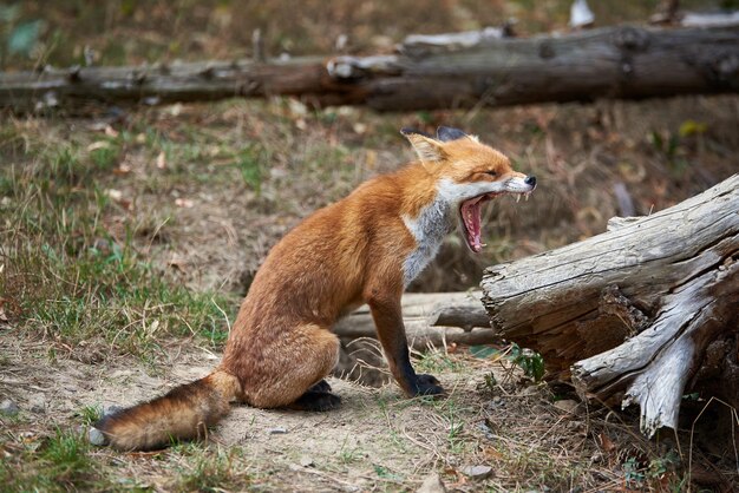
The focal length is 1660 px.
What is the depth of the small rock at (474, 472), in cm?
953.1
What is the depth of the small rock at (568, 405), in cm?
1087.5
